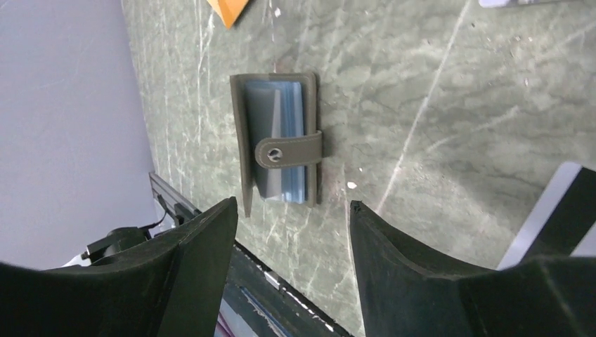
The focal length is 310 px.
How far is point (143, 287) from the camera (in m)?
0.06
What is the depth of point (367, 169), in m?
0.20
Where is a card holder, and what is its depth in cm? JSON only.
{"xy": [278, 152], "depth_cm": 20.5}
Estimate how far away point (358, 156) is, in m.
0.20
